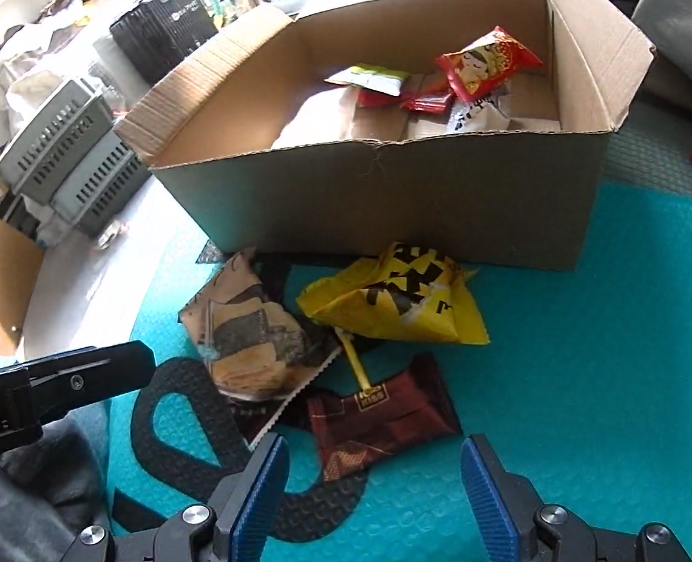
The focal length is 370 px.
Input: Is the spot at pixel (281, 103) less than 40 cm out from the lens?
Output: Yep.
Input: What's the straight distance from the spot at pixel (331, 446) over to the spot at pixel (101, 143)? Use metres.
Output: 1.428 m.
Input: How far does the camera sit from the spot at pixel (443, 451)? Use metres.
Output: 0.141 m.
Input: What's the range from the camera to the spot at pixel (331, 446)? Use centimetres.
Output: 15.9 cm.
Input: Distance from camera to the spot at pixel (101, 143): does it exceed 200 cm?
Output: Nope.
